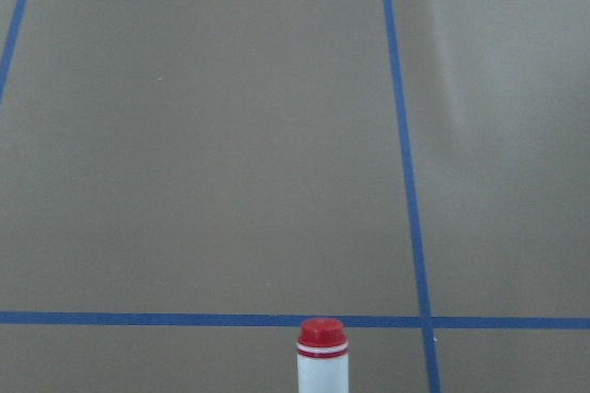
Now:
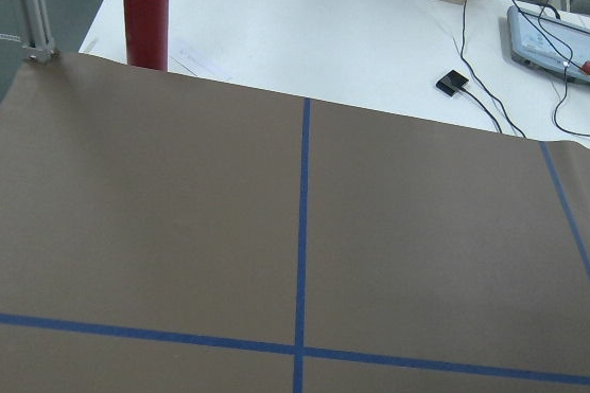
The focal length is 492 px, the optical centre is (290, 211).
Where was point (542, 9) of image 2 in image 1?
out of view
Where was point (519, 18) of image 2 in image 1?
out of view
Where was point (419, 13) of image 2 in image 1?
out of view
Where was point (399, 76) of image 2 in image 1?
hidden
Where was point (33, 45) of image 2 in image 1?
out of view
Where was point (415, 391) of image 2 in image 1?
hidden
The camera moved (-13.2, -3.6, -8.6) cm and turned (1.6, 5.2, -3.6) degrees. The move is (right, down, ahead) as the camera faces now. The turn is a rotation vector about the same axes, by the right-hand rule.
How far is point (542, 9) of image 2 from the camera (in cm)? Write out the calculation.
In image 1: out of view, so can't triangulate
Estimated depth ~ 124.9 cm
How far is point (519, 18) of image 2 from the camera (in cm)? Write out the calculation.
In image 1: out of view, so can't triangulate
Estimated depth ~ 119.2 cm
